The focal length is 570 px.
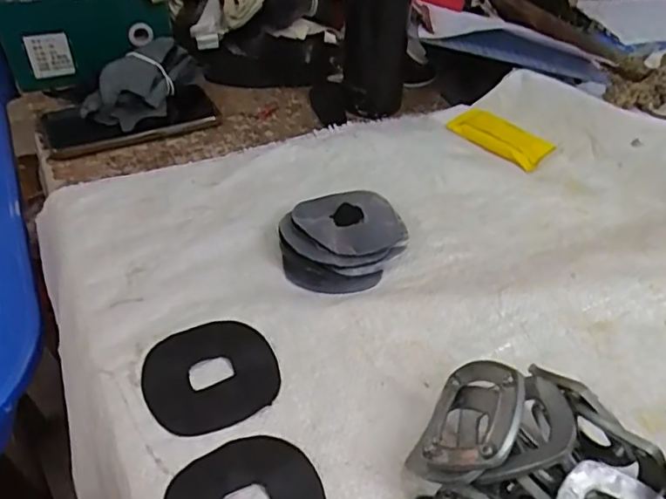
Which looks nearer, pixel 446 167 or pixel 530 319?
pixel 530 319

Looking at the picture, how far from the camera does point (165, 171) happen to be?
0.521 meters

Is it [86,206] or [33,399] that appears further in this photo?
[33,399]

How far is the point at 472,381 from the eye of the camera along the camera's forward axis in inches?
12.55

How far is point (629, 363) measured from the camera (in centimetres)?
38.5

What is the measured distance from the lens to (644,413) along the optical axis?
1.172 feet

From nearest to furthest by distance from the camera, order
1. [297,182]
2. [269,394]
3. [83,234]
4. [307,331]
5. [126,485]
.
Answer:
1. [126,485]
2. [269,394]
3. [307,331]
4. [83,234]
5. [297,182]

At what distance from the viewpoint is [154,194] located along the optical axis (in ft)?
1.617

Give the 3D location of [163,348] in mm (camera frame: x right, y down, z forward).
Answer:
(-110, 64, 373)

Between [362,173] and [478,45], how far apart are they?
0.217 metres

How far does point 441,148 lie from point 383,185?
0.082 m

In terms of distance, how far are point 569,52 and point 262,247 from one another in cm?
45.9

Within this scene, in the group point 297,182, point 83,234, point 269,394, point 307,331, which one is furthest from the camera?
point 297,182

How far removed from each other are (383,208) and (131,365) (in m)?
0.225

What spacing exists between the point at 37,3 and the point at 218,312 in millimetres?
394

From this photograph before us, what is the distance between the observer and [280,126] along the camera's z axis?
1.978 feet

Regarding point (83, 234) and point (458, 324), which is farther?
point (83, 234)

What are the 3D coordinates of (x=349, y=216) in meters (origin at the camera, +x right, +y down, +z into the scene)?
(0.013, -0.026, 0.454)

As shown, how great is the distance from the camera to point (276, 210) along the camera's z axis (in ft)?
1.579

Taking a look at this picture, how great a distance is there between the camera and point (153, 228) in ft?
1.512

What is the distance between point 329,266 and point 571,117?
32.8 centimetres

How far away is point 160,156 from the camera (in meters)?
0.541

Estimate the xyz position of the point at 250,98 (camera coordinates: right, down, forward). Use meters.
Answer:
(-0.095, -0.174, 0.660)
